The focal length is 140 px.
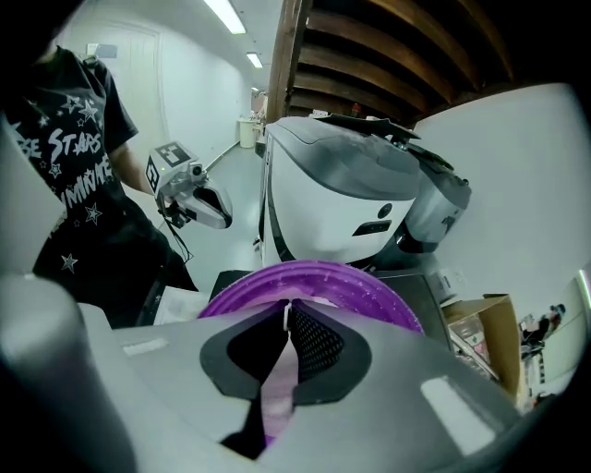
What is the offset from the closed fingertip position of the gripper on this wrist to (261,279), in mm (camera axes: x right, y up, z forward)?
(-19, 15, 3)

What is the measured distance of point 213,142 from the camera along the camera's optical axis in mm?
2259

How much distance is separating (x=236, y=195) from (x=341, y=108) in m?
1.67

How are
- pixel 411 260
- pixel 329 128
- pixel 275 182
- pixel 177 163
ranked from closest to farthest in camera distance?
pixel 177 163 < pixel 329 128 < pixel 275 182 < pixel 411 260

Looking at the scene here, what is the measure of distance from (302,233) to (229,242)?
1.14 metres

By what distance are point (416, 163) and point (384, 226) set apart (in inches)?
8.31

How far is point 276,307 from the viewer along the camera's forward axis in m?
0.09

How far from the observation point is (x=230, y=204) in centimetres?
24.7

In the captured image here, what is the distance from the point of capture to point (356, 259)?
1.724 ft

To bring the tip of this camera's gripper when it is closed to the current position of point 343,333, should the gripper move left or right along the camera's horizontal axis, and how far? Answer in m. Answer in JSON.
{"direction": "right", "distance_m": 0.031}

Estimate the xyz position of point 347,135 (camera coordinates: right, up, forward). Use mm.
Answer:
(130, 235, 283)

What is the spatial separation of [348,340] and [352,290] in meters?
0.07

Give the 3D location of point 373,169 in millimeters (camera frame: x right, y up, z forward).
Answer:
(177, 141, 270)

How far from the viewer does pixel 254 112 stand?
3.24 m

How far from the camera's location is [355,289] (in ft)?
0.36

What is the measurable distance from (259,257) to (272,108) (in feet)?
4.40

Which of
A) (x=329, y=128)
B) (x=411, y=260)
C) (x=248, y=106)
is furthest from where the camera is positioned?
(x=248, y=106)

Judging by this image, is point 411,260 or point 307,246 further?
point 411,260

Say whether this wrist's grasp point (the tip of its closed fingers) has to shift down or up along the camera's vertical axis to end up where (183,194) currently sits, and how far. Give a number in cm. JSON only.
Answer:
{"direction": "up", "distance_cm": 12.2}

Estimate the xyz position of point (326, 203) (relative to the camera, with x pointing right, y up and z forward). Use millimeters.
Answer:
(76, 69, 316)

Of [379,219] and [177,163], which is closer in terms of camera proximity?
[177,163]

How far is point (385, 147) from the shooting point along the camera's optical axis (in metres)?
0.26

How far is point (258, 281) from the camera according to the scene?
108 mm

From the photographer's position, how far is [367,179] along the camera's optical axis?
11.05 inches

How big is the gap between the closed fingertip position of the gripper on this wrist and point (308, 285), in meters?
0.03

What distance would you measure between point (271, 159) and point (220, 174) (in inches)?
93.73

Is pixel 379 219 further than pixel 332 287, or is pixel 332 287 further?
pixel 379 219
